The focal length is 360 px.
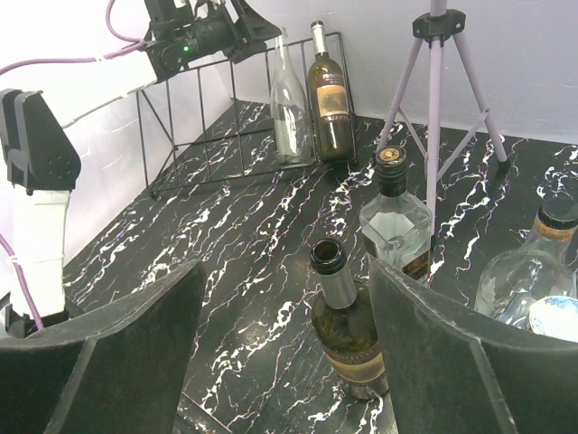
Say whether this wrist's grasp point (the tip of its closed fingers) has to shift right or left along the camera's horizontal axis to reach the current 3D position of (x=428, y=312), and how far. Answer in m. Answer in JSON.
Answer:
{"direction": "right", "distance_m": 0.037}

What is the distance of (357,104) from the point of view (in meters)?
0.863

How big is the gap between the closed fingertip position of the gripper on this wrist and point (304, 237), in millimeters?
519

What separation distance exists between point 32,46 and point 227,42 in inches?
15.52

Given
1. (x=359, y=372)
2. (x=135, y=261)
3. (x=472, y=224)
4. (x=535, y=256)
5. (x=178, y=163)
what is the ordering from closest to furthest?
1. (x=535, y=256)
2. (x=359, y=372)
3. (x=472, y=224)
4. (x=135, y=261)
5. (x=178, y=163)

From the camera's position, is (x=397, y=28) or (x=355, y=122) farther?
(x=355, y=122)

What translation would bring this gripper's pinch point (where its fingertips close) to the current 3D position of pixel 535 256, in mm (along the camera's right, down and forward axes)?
(224, 12, 168)

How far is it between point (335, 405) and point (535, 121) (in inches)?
24.44

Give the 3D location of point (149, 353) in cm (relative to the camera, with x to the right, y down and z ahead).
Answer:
(-3.6, 3.4, 9.1)

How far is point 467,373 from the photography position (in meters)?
0.068

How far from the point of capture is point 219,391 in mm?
520

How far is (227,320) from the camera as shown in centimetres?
59.4

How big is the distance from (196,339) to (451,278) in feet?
1.374

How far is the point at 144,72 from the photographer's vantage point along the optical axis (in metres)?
0.555

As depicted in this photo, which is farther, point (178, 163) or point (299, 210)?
point (178, 163)

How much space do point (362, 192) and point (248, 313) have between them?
319 mm

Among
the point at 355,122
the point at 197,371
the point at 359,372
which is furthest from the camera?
the point at 355,122

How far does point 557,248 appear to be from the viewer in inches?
11.78

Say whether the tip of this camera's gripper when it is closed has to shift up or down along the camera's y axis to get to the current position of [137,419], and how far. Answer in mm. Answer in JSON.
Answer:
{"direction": "down", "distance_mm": 28}

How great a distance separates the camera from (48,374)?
5.3 cm

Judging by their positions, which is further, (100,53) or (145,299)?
(100,53)

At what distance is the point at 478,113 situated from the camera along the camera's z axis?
708mm

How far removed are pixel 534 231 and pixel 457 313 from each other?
0.914 feet

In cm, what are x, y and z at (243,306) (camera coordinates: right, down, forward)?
(-7.8, 14.7, 60.3)

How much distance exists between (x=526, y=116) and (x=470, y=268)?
1.125 ft

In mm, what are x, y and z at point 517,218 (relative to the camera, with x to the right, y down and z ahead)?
(373, -4, 573)

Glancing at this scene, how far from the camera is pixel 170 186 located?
2.910 feet
